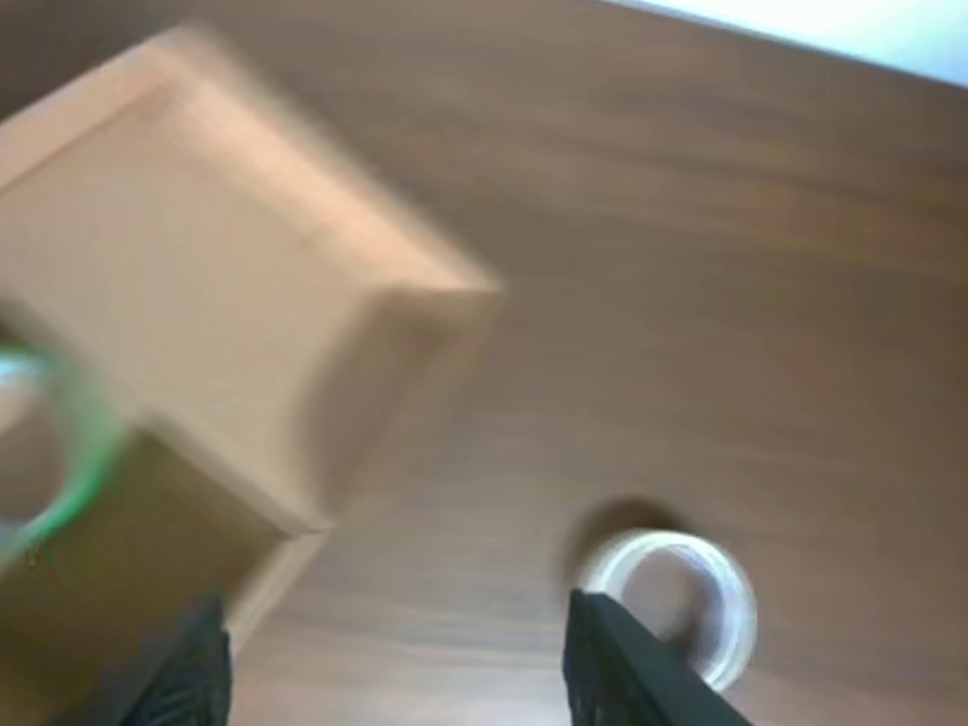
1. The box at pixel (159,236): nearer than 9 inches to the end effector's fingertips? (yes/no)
No.
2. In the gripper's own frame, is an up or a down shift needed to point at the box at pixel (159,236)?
Down.
